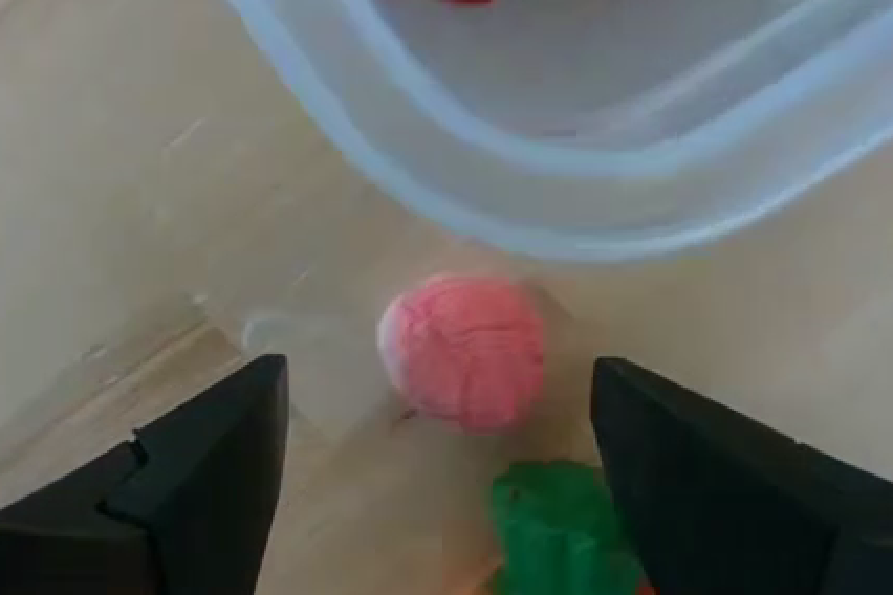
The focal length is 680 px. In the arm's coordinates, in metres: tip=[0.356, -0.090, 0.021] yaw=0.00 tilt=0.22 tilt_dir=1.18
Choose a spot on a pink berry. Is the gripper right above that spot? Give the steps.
Pink berry: pixel (462, 344)
Where the gripper would land: (438, 372)
Offset right in the picture: about 0.005 m
Offset up in the picture: about 0.005 m
Picture right, in the arm's axes = (cos(yaw), sin(yaw)) = (cos(0.00), sin(0.00)) = (1.000, 0.000)
Picture up, in the arm's axes = (-sin(yaw), cos(yaw)) = (0.000, 1.000)
Move = offset right * picture right + offset up * picture up = 0.005 * (1.000, 0.000) + 0.005 * (0.000, 1.000) = (0.005, 0.005) m
Goal = tip + move = (0.356, -0.090) + (0.005, 0.005) = (0.361, -0.085) m
Distance to move = sqrt(0.005^2 + 0.005^2) = 0.007 m
Lined up (within 0.02 m)? 0.007 < 0.02, so yes
